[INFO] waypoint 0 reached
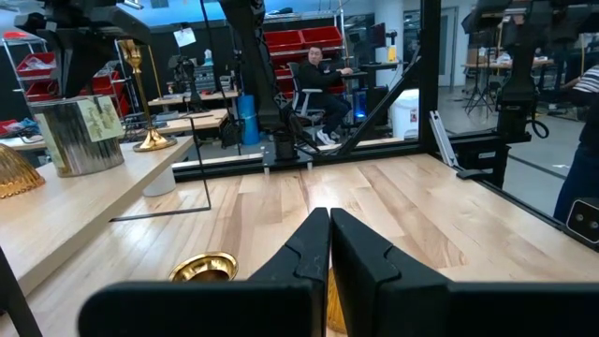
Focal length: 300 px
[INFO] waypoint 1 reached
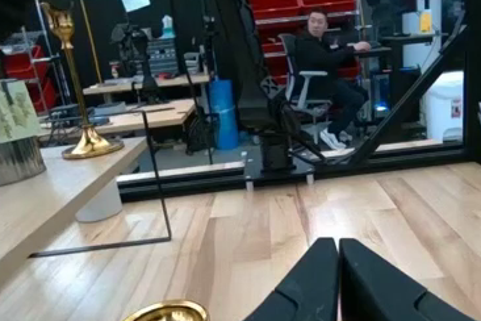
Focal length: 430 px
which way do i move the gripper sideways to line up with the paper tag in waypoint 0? left
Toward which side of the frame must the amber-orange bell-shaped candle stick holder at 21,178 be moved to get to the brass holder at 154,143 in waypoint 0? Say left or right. right
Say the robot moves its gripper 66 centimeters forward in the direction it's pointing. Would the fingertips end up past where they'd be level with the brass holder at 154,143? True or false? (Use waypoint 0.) true
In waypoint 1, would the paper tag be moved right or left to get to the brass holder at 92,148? right
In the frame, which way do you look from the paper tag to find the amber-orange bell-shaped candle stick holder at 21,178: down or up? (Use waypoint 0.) down
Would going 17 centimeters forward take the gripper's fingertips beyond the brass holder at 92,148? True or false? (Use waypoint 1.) false
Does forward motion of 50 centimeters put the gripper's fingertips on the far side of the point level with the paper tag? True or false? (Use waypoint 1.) true
